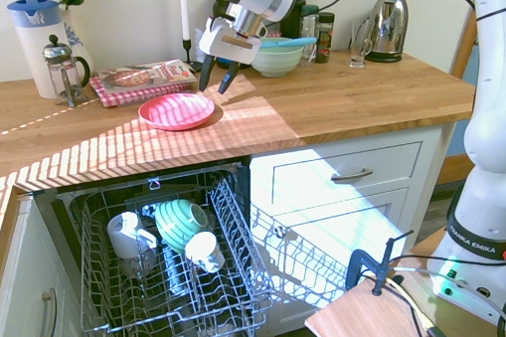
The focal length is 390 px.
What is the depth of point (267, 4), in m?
0.838
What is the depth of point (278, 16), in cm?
87.1
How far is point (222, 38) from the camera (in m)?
0.933
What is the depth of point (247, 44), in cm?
101.8
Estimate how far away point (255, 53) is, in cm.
106.2
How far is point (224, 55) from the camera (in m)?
0.972
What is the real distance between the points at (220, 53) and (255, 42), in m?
0.133
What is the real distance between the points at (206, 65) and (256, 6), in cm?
20.1
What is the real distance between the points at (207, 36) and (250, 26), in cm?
11.0
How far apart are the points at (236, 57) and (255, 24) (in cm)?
9.7
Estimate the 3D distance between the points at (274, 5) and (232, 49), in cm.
17.3
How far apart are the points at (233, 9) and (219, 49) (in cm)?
9.5
